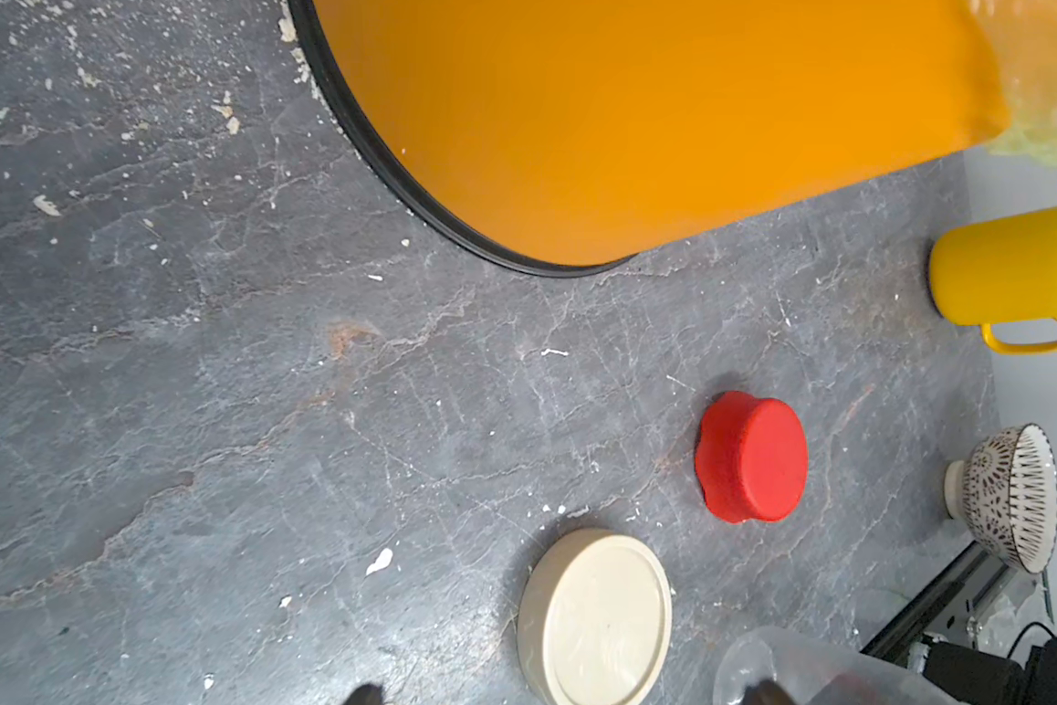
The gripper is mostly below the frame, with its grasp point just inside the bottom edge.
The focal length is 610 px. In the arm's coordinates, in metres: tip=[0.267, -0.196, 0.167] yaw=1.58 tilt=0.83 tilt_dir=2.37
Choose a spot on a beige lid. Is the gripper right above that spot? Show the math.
Beige lid: at (595, 625)
Going straight down, the gripper lands at: (294, 537)
Error right in the image ≈ 0.127 m
Error up in the image ≈ -0.049 m
Image right, in the arm's axes = (cos(yaw), sin(yaw)) = (cos(1.58), sin(1.58)) = (-0.009, 1.000)
Image up, in the arm's axes = (-sin(yaw), cos(yaw)) = (-1.000, -0.009)
Move = error right × image right + error up × image up = 0.127 × (-0.009, 1.000) + (-0.049) × (-1.000, -0.009) = (0.048, 0.127) m
Target = tip + move = (0.267, -0.196) + (0.048, 0.127) = (0.315, -0.069) m
Length of the move = √(0.048² + 0.127²) = 0.136 m
Lined up (within 0.02 m)? 0.136 ≥ 0.02, so no
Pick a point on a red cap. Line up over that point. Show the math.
Red cap: at (752, 457)
Going straight down, the gripper lands at: (294, 537)
Error right in the image ≈ 0.228 m
Error up in the image ≈ 0.017 m
Image right, in the arm's axes = (cos(yaw), sin(yaw)) = (cos(1.58), sin(1.58)) = (-0.009, 1.000)
Image up, in the arm's axes = (-sin(yaw), cos(yaw)) = (-1.000, -0.009)
Move = error right × image right + error up × image up = 0.228 × (-0.009, 1.000) + 0.017 × (-1.000, -0.009) = (-0.019, 0.228) m
Target = tip + move = (0.267, -0.196) + (-0.019, 0.228) = (0.248, 0.032) m
Length of the move = √((-0.019)² + 0.228²) = 0.229 m
Lined up before moving (within 0.02 m)? 0.229 ≥ 0.02, so no
